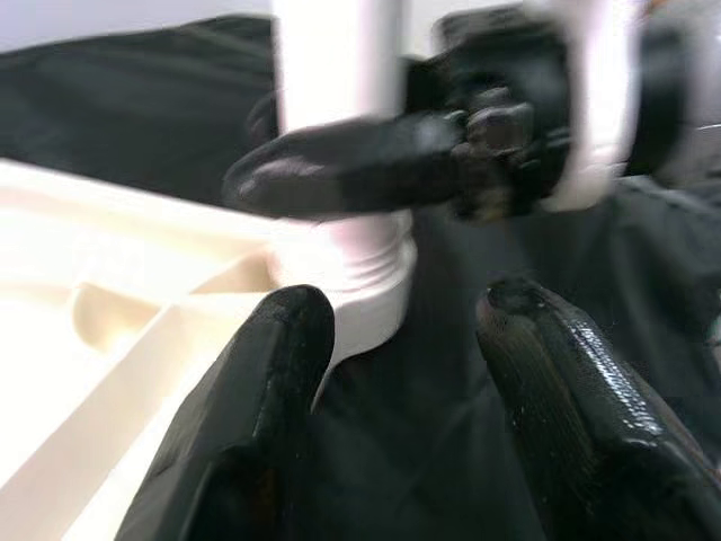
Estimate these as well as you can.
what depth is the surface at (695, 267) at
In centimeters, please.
Roughly 23.8 cm from the viewpoint.
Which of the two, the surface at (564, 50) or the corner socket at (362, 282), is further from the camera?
Probably the corner socket at (362, 282).
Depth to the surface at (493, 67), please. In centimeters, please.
Roughly 11.2 cm.
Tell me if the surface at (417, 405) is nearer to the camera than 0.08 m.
no
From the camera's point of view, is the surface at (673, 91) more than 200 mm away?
no
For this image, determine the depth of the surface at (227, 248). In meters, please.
Roughly 0.173 m from the viewpoint.
